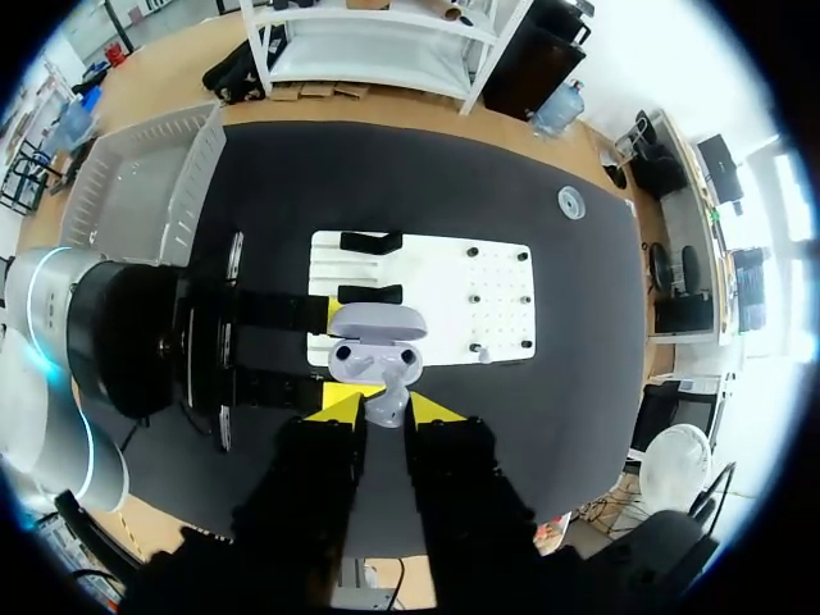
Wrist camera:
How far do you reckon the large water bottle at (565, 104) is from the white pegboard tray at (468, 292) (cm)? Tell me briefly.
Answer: It comes to 162.9 cm.
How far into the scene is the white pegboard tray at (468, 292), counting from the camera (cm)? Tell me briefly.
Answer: 33.1 cm, roughly.
